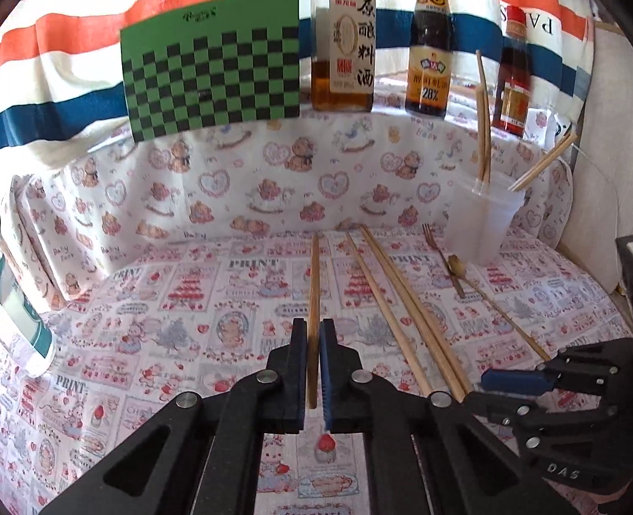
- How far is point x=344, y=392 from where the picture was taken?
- Approx. 7.5 centimeters.
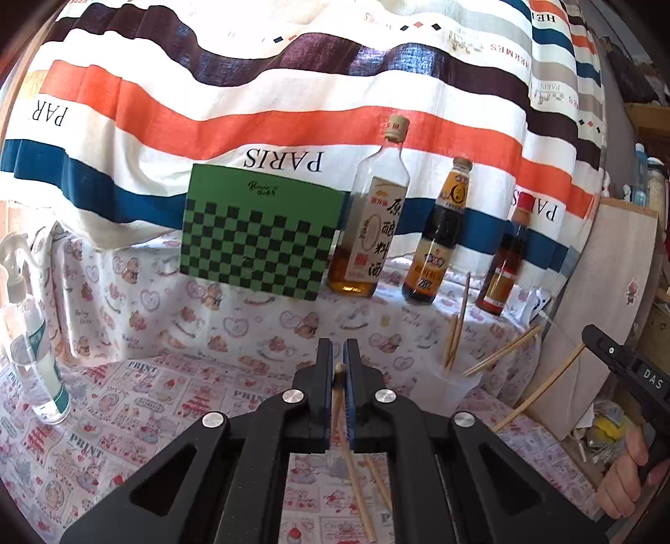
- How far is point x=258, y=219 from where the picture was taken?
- Approx. 26.1 centimeters.
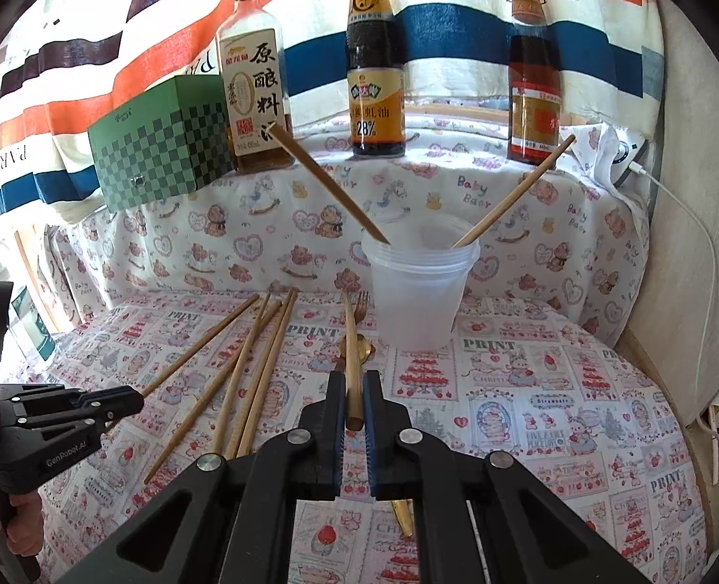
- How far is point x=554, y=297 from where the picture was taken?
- Approx. 30.6 centimeters.
